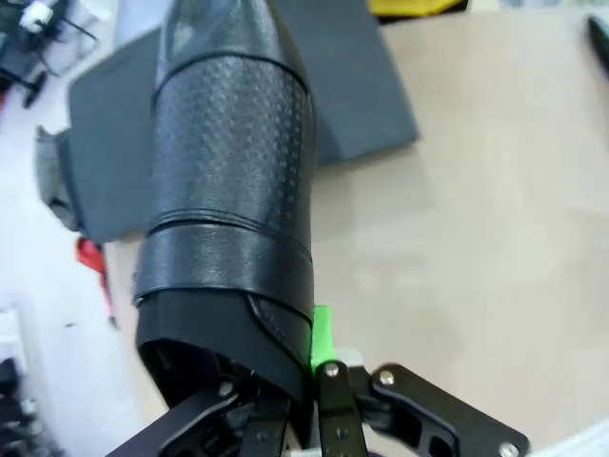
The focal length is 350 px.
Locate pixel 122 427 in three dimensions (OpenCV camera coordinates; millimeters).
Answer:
(-968, 1014, 1428)

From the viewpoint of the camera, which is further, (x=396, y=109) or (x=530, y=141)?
(x=530, y=141)

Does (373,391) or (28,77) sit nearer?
(373,391)

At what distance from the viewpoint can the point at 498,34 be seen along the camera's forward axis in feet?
1.27

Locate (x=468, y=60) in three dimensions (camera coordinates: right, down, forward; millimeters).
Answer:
(219, -236, 393)

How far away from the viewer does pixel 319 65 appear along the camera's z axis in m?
0.34

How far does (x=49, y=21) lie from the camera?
66.96 inches

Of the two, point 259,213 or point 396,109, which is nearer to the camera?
point 259,213

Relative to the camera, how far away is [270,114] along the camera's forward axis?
12.2 centimetres

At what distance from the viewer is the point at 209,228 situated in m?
0.10

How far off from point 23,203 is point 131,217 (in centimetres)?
232.9

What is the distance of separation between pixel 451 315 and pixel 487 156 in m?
0.19

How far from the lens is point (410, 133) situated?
33.3cm

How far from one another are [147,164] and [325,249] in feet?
0.79

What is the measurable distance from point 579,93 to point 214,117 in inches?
19.86

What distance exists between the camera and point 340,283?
39.2 cm

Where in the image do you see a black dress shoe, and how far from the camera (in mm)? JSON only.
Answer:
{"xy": [233, 190], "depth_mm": 109}

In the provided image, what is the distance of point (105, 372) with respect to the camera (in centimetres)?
149.3
